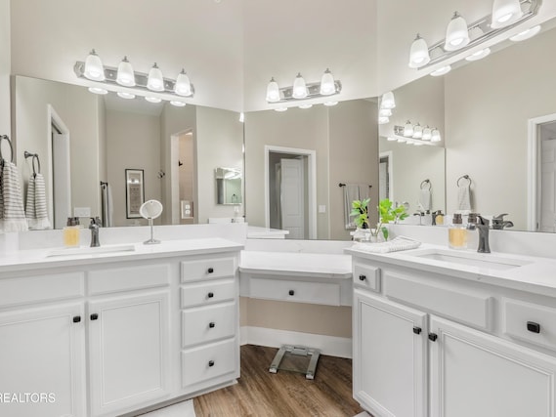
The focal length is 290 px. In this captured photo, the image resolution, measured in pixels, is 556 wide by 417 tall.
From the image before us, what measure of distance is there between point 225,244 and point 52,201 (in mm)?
1150

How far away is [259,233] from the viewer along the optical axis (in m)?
2.51

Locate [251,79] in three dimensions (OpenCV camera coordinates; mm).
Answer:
(-233, -1137, 2585)

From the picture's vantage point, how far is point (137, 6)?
223 cm

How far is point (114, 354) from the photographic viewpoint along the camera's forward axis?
5.23 ft

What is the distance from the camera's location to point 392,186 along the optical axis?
7.02 feet

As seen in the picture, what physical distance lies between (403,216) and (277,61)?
1661 millimetres

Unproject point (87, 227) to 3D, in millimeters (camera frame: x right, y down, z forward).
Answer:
(-1299, 127, 2005)

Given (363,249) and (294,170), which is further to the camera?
(294,170)

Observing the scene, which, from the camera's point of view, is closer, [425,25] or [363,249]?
[363,249]

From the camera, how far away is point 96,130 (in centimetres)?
207

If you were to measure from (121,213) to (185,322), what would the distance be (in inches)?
37.0

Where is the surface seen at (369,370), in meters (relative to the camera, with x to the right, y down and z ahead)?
(0.50, 0.88, 1.59)

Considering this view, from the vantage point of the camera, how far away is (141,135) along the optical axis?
2.21 meters

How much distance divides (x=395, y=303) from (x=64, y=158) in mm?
2222

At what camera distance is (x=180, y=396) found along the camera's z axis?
1812 millimetres

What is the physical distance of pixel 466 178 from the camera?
1692mm

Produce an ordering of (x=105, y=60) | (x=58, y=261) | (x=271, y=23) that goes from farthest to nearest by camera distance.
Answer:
1. (x=271, y=23)
2. (x=105, y=60)
3. (x=58, y=261)

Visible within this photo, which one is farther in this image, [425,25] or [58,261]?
[425,25]

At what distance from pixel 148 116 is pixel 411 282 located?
212 centimetres

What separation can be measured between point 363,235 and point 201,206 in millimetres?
1292

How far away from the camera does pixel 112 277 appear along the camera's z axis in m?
1.58

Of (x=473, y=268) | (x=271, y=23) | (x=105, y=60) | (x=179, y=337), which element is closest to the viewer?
(x=473, y=268)
